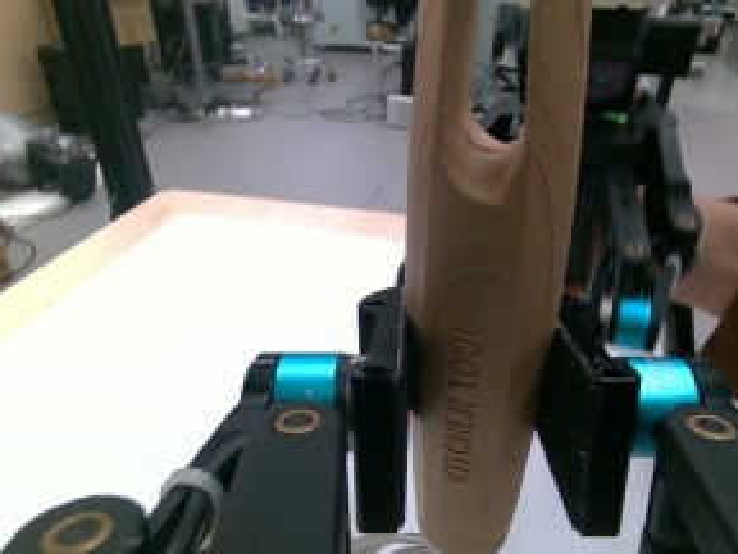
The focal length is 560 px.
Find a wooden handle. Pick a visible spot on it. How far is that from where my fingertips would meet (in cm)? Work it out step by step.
Where the fingertips would meet: pixel (465, 344), depth ≈ 11.4 cm
Wooden handle: pixel (490, 185), depth ≈ 7.8 cm
Ahead = object depth − fingertip depth = 7.8 − 11.4 = -3.6 cm
Right of the fingertips ≈ 0.1 cm
Down from the fingertips ≈ -2.5 cm
Straight-line distance = √(ahead² + right² + down²) = √((-3.6)² + 0.1² + (-2.5)²) = 4.4 cm
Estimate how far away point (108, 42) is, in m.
1.185
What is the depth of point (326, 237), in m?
0.591
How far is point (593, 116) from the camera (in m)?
0.212
